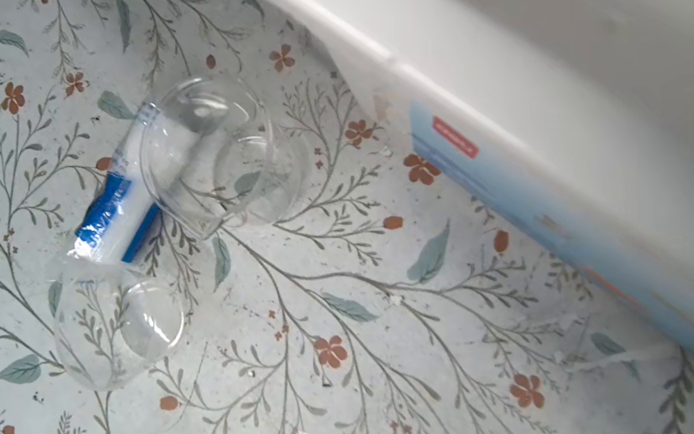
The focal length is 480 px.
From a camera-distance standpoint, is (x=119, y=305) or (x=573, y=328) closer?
(x=573, y=328)

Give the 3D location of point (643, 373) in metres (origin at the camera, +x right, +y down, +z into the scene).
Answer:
(0.121, 0.061, 0.226)

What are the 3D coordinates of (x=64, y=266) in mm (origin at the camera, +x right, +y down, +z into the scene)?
(-167, 27, 261)

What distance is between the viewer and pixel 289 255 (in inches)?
9.71

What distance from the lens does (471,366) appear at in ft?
0.763

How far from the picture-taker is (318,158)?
250 millimetres

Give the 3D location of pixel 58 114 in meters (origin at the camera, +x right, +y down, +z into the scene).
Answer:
(-0.179, -0.060, 0.271)

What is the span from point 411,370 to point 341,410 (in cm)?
3.8

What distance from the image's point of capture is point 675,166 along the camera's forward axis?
67 mm

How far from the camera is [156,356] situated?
0.249 m

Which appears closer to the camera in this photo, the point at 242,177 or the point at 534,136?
the point at 534,136

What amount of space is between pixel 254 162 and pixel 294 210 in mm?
33

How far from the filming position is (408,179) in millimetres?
244

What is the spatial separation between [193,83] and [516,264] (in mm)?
190

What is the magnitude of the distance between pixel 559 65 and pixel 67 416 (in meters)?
0.288

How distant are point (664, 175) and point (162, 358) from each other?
9.51 inches

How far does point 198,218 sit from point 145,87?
8.2 cm

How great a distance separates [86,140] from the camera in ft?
0.877

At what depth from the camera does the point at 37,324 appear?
0.849 feet

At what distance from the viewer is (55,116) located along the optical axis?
0.271 metres

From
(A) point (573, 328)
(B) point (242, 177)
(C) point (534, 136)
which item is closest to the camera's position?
(C) point (534, 136)

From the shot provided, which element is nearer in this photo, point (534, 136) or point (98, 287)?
point (534, 136)

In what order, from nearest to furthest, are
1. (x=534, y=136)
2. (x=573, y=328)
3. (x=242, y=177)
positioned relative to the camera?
(x=534, y=136) < (x=573, y=328) < (x=242, y=177)
